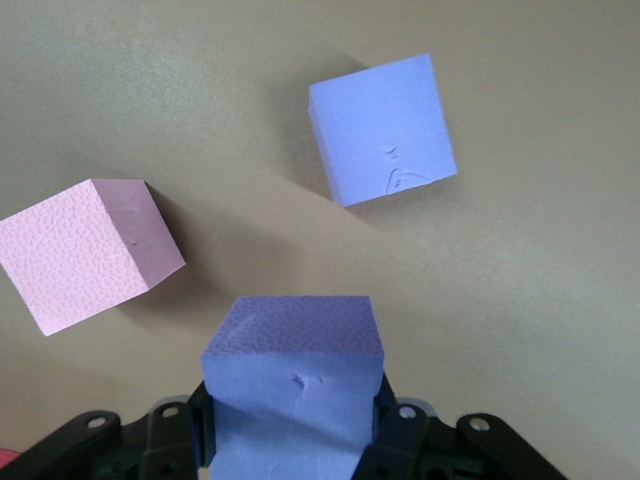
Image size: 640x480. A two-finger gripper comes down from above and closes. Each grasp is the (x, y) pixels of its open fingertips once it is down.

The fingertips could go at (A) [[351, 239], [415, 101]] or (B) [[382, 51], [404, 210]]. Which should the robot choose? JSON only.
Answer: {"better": "B", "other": "finger_hits_object"}

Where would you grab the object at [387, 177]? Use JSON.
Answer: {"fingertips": [[356, 66], [393, 206]]}

